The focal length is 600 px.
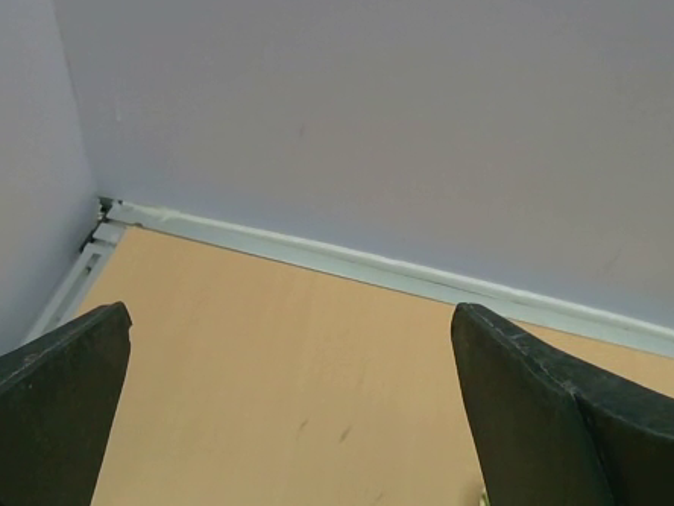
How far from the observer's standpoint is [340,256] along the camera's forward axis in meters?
0.60

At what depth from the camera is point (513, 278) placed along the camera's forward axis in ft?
1.94

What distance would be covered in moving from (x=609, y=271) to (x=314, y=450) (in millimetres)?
317

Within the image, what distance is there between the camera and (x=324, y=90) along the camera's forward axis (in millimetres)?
482

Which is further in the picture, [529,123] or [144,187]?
[144,187]

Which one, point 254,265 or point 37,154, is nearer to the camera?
point 37,154

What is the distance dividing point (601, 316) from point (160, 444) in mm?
430

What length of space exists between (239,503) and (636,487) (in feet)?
1.32

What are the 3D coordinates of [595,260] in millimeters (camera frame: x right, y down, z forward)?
(237, 7, 552)

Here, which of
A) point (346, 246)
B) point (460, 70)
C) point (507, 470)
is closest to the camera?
point (507, 470)

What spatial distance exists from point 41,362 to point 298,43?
0.40 m

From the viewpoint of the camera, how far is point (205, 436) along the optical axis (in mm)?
455

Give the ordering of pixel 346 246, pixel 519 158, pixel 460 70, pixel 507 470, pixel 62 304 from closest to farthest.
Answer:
pixel 507 470, pixel 460 70, pixel 519 158, pixel 62 304, pixel 346 246

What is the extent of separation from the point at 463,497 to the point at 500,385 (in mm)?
375

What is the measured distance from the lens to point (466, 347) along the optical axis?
14.4 centimetres

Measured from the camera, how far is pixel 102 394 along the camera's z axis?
0.427ft

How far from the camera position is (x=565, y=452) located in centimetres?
8.8

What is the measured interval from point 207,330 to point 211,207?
145mm

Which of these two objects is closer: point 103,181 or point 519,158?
point 519,158

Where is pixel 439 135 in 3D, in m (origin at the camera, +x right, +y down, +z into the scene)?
(0.084, -0.096, 0.491)

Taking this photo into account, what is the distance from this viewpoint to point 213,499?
0.42m

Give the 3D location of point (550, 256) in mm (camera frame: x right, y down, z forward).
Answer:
(198, 3, 560)

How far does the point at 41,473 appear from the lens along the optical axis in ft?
0.33
